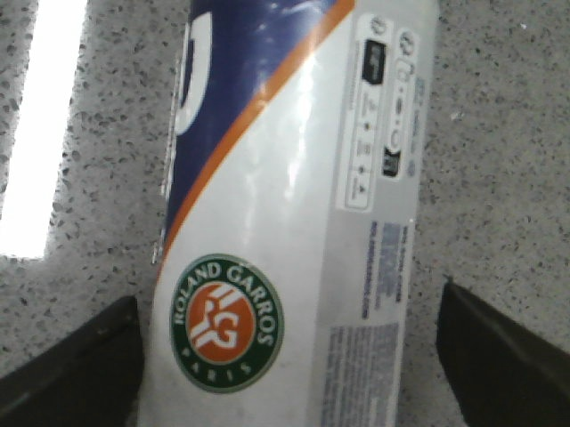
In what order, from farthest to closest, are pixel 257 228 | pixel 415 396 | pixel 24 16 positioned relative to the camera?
pixel 415 396
pixel 24 16
pixel 257 228

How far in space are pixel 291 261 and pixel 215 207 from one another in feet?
0.06

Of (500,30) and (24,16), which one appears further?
(500,30)

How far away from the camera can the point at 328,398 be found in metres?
0.09

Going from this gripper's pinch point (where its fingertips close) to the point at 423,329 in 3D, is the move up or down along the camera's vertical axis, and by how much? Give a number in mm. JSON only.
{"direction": "down", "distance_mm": 23}

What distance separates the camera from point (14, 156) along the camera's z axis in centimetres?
14.3

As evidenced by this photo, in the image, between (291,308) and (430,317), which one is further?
(430,317)

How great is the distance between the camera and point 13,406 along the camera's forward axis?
2.68 inches

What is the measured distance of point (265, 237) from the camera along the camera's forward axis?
0.277 feet

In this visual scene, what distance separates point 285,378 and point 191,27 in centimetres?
7.5

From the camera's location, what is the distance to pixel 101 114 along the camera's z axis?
151 mm

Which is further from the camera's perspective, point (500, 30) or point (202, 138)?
point (500, 30)

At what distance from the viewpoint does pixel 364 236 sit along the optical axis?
0.09 meters

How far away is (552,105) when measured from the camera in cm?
21.4

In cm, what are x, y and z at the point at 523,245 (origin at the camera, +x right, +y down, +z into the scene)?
(11.4, 2.0, 21.0)

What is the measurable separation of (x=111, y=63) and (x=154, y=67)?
0.046 feet

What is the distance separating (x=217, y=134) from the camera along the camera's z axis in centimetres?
8.7

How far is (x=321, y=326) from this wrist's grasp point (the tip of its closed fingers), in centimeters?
3.2

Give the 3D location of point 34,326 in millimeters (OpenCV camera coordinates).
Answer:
(-81, 40, 145)

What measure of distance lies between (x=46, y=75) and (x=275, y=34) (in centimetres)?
9.8

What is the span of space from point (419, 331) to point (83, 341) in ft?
0.48

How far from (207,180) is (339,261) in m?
0.03

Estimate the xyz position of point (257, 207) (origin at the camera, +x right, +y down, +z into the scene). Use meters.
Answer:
(-0.005, 0.001, 0.085)

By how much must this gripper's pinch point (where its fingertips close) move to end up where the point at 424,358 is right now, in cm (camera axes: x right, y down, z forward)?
(5.9, 3.6, 7.6)

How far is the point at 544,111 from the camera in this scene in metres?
0.21

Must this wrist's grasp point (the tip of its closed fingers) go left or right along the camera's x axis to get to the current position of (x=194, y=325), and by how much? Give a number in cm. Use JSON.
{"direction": "left", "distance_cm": 2.0}

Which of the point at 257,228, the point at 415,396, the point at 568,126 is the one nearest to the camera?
the point at 257,228
